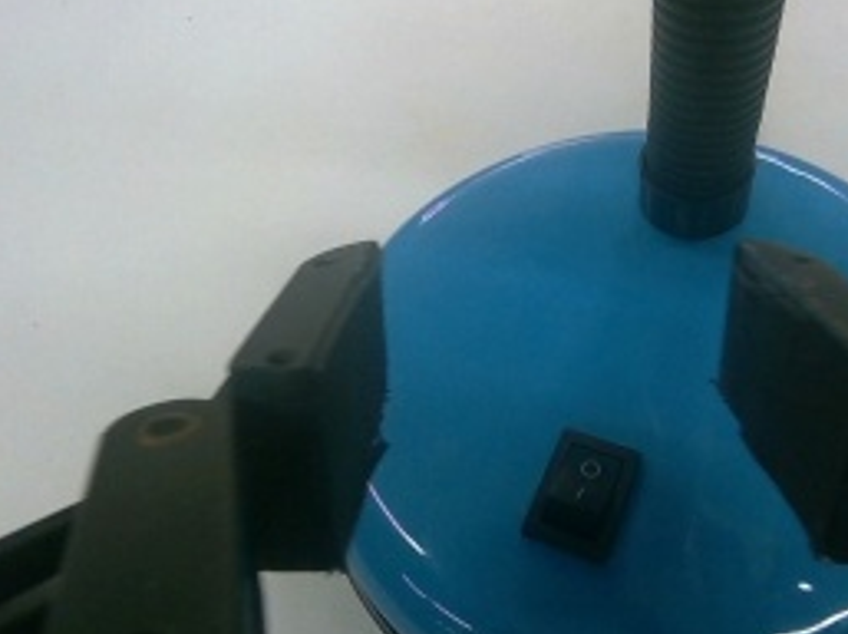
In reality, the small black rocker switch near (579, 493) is 15 millimeters wide.
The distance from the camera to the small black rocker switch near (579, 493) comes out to 125 millimeters.
